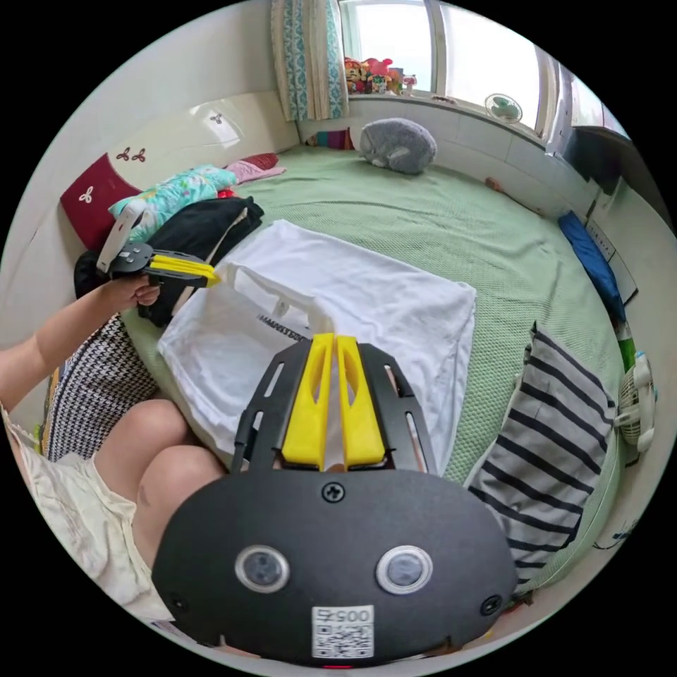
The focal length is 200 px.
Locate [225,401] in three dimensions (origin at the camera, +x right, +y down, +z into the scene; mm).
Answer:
(-157, 84, 239)

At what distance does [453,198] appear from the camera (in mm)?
537

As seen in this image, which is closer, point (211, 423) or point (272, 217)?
point (211, 423)

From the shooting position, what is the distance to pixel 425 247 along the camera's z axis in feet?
1.204

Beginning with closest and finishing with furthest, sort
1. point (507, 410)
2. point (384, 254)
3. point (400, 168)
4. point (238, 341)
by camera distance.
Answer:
point (507, 410), point (238, 341), point (384, 254), point (400, 168)

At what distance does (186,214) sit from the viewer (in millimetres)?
364

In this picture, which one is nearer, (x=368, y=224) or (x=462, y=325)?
(x=462, y=325)

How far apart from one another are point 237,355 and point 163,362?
204 mm

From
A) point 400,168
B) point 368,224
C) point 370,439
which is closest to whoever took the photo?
point 370,439

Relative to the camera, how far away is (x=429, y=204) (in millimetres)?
500

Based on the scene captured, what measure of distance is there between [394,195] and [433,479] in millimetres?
724

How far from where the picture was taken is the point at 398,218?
0.433 meters

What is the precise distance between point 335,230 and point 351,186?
335 millimetres

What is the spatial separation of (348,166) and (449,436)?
3.571ft

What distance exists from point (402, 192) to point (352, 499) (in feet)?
2.562

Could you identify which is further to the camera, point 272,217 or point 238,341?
point 272,217

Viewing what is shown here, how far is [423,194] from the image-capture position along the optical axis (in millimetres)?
550

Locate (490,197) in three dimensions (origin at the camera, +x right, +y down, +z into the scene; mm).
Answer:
(680, -636, 578)

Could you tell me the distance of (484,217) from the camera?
18.36 inches

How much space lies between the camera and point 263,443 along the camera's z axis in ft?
0.200

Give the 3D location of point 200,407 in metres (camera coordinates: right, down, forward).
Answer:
(-0.202, 0.097, 0.237)

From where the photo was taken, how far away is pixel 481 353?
9.45 inches

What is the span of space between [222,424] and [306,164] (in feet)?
3.873
